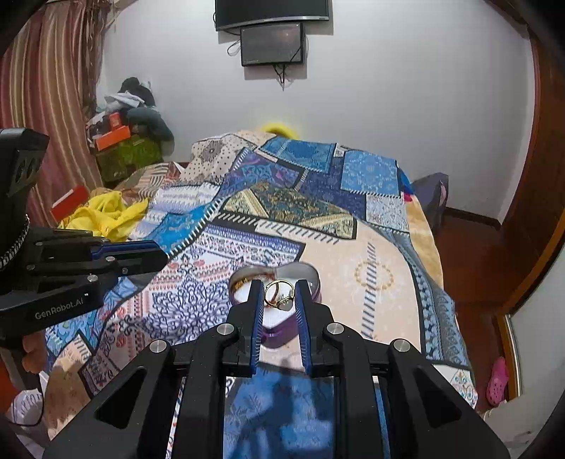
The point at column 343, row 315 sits 21.6 cm from the camera.
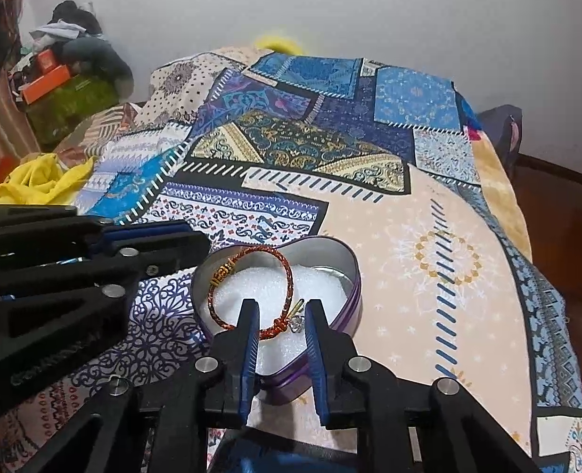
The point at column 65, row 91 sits 103.3 cm from the camera.
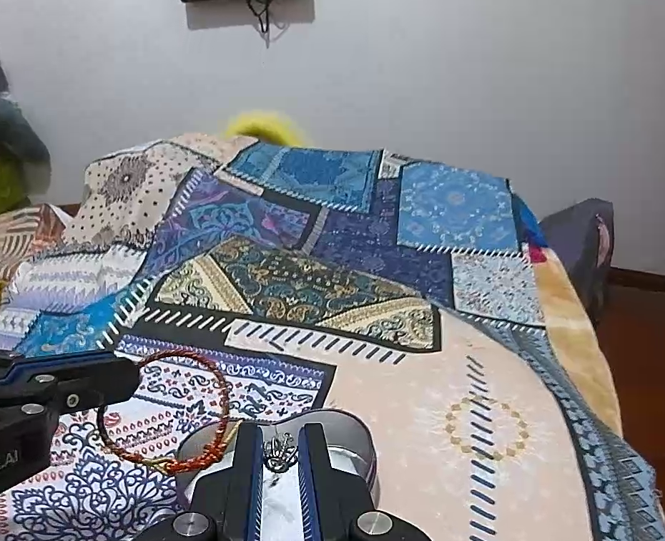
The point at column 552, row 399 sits 27.8 cm from the camera.
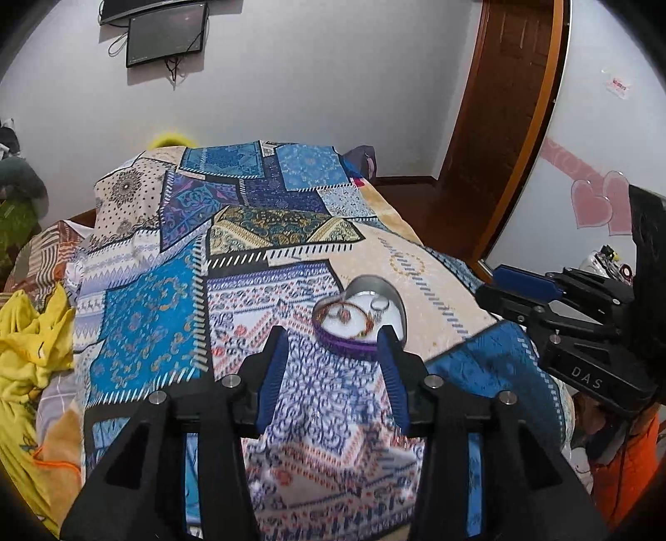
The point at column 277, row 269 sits 33.6 cm from the camera.
